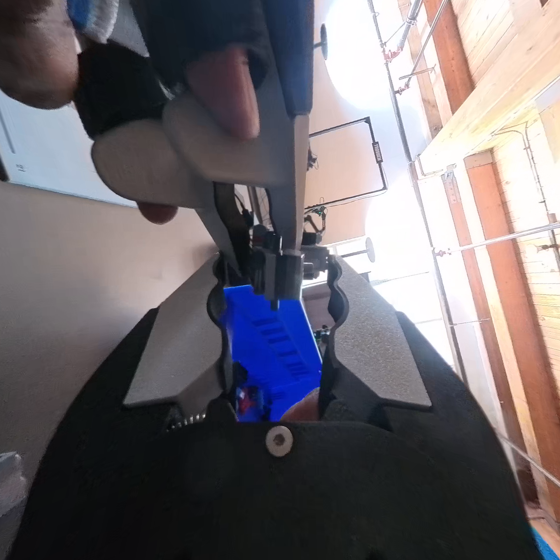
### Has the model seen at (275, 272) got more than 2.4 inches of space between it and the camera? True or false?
True

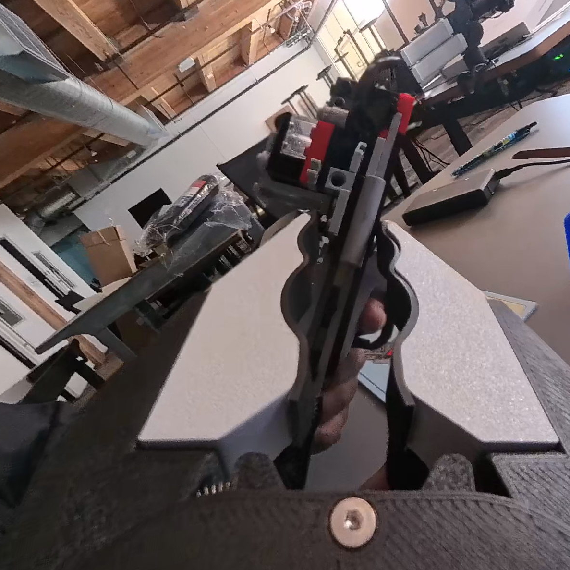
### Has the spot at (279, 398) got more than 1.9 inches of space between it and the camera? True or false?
True

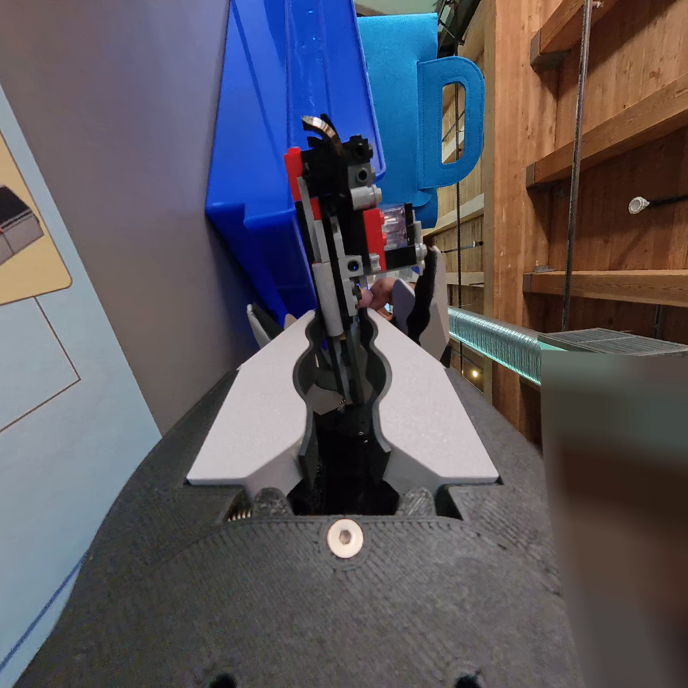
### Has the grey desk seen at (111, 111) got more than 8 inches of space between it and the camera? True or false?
False

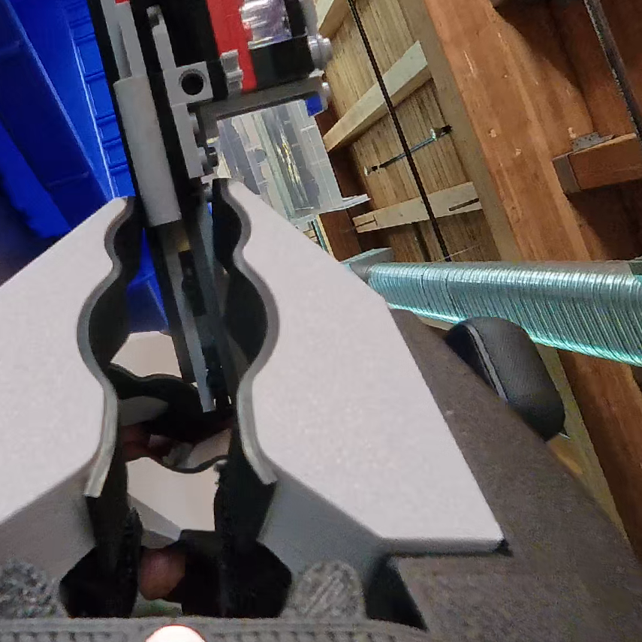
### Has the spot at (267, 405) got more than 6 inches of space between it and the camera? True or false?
False

